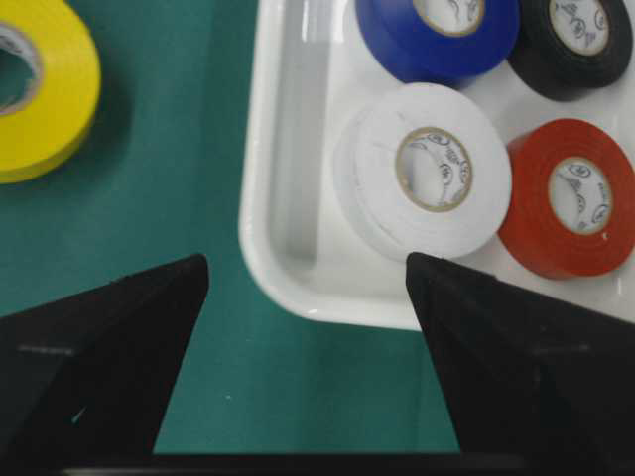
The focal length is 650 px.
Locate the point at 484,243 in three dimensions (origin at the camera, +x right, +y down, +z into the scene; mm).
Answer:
(78, -2, 294)

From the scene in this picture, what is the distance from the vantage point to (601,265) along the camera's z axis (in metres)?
0.290

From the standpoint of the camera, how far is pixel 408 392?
270mm

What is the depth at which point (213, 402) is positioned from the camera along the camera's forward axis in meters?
0.244

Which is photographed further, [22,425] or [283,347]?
[283,347]

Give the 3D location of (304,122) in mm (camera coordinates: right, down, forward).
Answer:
(-4, -53, 273)

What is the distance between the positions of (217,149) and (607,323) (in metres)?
0.192

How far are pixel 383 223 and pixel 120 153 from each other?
0.106 metres

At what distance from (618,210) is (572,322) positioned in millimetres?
229

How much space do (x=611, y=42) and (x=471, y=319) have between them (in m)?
0.268

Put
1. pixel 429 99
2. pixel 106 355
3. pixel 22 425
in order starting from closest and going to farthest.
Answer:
pixel 22 425 → pixel 106 355 → pixel 429 99

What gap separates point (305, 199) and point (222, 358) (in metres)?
0.073

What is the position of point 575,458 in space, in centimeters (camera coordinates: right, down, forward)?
(3.2, 2.5, 7.7)

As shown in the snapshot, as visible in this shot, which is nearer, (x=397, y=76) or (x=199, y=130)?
(x=199, y=130)

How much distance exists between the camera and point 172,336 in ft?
0.438

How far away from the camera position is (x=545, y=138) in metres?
0.291

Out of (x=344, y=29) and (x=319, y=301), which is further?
(x=344, y=29)

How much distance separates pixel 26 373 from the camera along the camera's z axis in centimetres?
8.2

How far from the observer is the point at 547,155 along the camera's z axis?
29.0 cm

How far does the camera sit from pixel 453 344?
0.424 ft

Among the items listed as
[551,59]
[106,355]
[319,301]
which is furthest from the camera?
[551,59]

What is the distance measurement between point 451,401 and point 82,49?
18.4cm

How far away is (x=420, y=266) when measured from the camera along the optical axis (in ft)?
0.479
